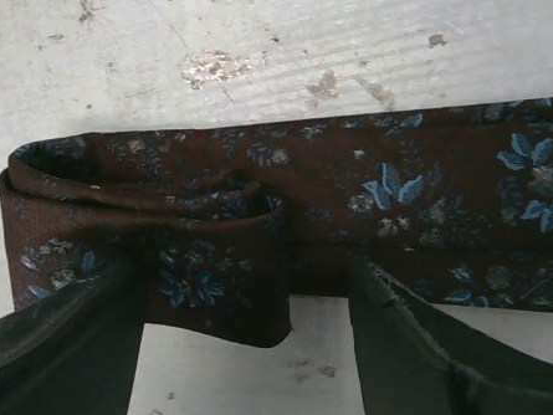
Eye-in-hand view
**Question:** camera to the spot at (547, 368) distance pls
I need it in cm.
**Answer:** Maybe 7.6 cm.

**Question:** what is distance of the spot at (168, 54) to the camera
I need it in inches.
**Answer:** The spot at (168, 54) sits about 6.6 in away.

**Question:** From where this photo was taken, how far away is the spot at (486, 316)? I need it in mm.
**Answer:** The camera is 157 mm from the spot at (486, 316).

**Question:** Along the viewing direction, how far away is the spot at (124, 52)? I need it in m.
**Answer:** Close to 0.171 m.

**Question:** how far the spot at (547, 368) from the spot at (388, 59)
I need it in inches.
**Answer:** 3.9 in

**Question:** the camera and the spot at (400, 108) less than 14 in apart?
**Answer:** yes

